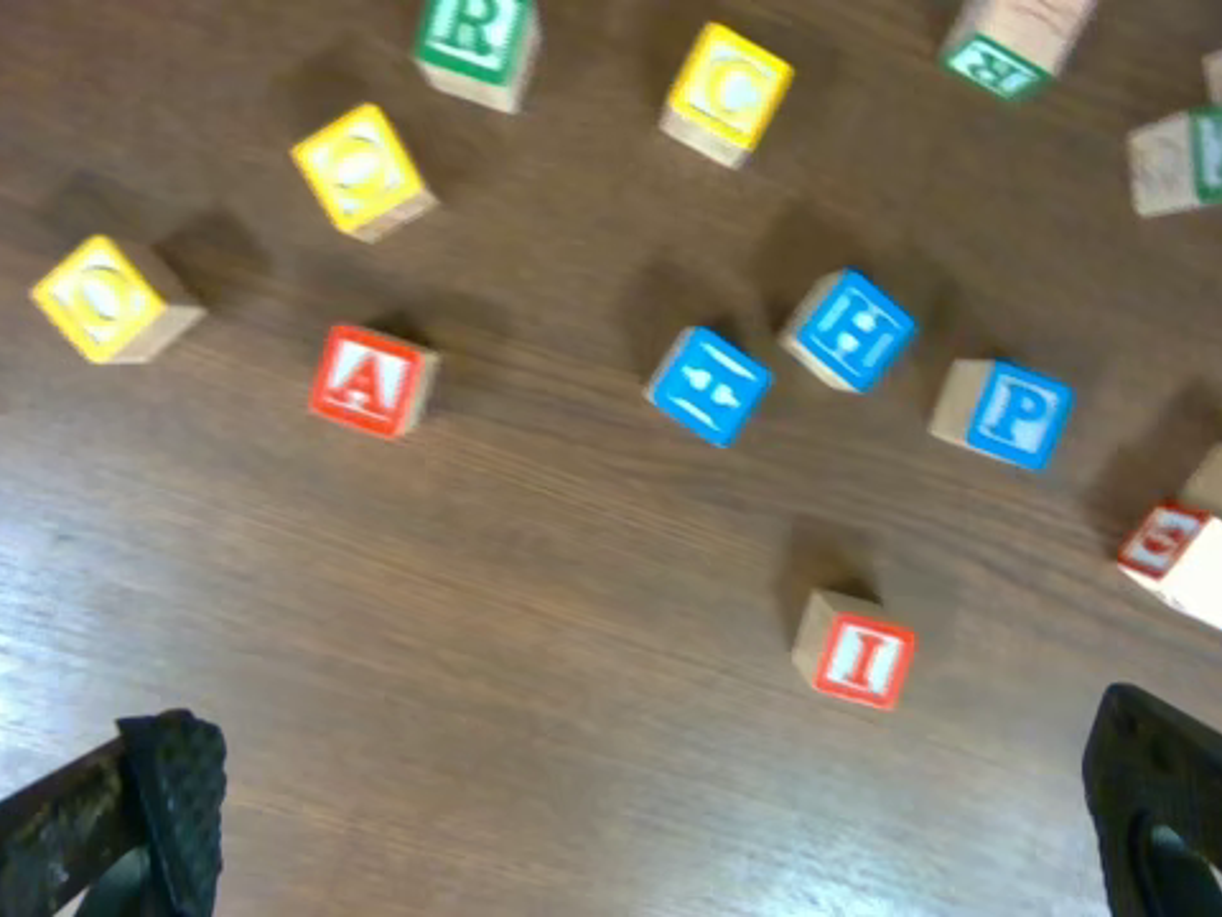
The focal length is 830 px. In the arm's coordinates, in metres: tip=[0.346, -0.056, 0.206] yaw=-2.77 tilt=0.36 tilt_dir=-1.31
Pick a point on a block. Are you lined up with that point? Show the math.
Block: pixel (734, 80)
Where the gripper would land: (602, 492)
Error right in the image ≈ 0.041 m
Error up in the image ≈ 0.138 m
Image right, in the arm's axes = (cos(yaw), sin(yaw)) = (cos(-2.77), sin(-2.77)) = (-0.932, -0.363)
Image up, in the arm's axes = (-sin(yaw), cos(yaw)) = (0.363, -0.932)
Move = error right × image right + error up × image up = 0.041 × (-0.932, -0.363) + 0.138 × (0.363, -0.932) = (0.012, -0.143) m
Goal = tip + move = (0.346, -0.056) + (0.012, -0.143) = (0.358, -0.199) m
Length of the move = √(0.012² + (-0.143)²) = 0.144 m
Lined up (within 0.02 m)? 0.144 ≥ 0.02, so no
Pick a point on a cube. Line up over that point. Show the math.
Cube: pixel (846, 334)
Where the gripper would land: (602, 492)
Error right in the image ≈ 0.080 m
Error up in the image ≈ 0.058 m
Image right, in the arm's axes = (cos(yaw), sin(yaw)) = (cos(-2.77), sin(-2.77)) = (-0.932, -0.363)
Image up, in the arm's axes = (-sin(yaw), cos(yaw)) = (0.363, -0.932)
Move = error right × image right + error up × image up = 0.080 × (-0.932, -0.363) + 0.058 × (0.363, -0.932) = (-0.054, -0.083) m
Goal = tip + move = (0.346, -0.056) + (-0.054, -0.083) = (0.292, -0.139) m
Length of the move = √((-0.054)² + (-0.083)²) = 0.099 m
Lined up to begin with (within 0.02 m)? 0.099 ≥ 0.02, so no
